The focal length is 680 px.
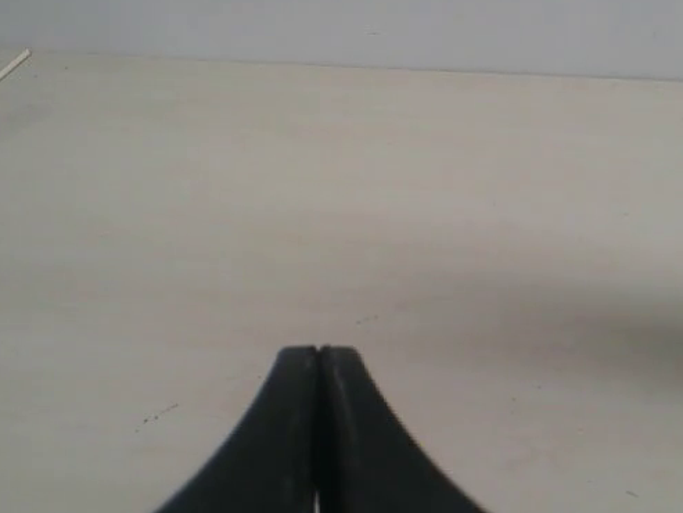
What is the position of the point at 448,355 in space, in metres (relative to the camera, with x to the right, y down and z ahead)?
(0.055, 0.051, 0.362)

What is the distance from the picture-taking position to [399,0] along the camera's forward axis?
2.009ft

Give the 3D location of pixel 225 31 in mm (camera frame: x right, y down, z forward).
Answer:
(-111, -215, 639)

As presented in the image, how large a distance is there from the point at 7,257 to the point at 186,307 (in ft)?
0.410

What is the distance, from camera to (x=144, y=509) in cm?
29.1

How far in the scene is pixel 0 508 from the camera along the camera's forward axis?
0.949 feet

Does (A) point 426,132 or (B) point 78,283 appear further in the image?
(A) point 426,132

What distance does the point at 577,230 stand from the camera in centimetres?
45.0

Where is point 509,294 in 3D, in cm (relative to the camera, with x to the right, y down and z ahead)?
(9.7, 2.2, 40.0)

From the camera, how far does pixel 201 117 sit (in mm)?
567

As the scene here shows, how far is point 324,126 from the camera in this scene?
0.555m

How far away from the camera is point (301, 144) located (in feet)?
1.746

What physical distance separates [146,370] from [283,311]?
80mm

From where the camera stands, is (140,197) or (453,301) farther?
(140,197)

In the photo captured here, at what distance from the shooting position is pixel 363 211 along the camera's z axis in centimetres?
46.3

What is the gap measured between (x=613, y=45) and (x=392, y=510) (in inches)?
25.46

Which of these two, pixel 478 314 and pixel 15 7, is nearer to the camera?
pixel 478 314

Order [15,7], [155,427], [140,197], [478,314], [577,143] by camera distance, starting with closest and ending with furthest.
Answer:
[155,427] → [478,314] → [140,197] → [577,143] → [15,7]

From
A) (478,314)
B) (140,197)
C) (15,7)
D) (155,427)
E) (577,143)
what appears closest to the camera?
(155,427)

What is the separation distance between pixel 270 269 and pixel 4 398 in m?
0.157

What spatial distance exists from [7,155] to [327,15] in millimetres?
305

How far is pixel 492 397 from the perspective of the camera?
34.2 cm

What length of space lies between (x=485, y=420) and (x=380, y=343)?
0.068m
